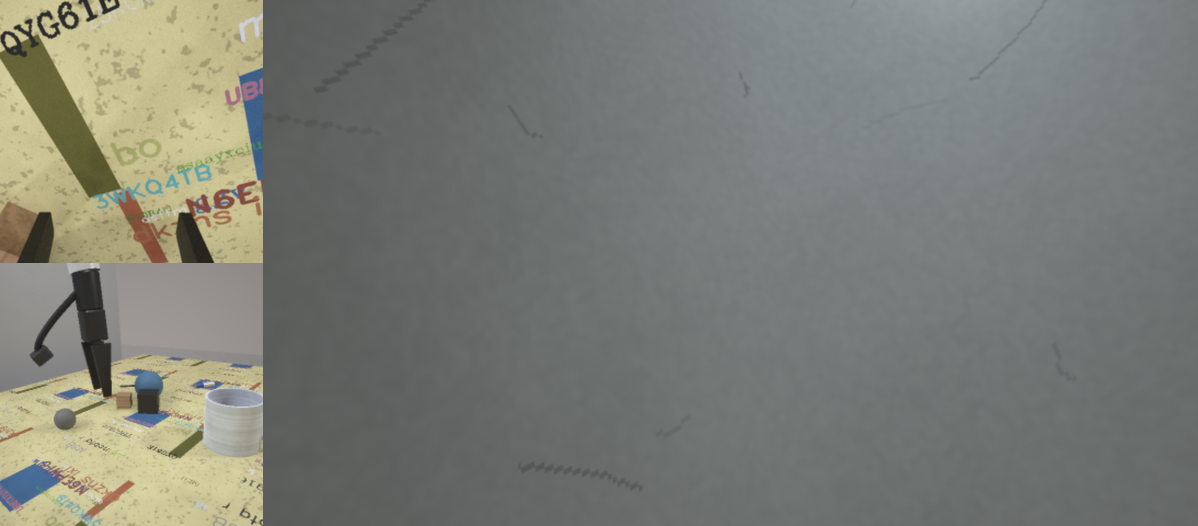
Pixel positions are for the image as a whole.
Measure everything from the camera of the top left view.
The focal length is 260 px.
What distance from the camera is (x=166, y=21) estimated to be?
10.6 centimetres

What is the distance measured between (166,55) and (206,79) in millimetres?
22

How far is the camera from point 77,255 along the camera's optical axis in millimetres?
185

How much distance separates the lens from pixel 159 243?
181mm

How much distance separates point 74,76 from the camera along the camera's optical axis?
0.115 m

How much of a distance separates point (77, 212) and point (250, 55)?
0.413 ft

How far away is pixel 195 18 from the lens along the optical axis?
10.6cm

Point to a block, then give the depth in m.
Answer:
(5, 241), 0.136 m

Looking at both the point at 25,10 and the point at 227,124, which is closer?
the point at 25,10

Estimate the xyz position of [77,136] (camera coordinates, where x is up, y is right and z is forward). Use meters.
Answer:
(-0.002, -0.028, 0.132)

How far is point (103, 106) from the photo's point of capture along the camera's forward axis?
124 millimetres

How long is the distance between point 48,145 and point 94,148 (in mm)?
24

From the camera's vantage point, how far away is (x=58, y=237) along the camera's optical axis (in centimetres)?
17.4

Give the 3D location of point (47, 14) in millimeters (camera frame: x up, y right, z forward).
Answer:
(47, -33, 101)

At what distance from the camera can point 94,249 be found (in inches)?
7.19

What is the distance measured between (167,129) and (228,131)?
0.099ft

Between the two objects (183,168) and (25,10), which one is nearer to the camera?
(25,10)
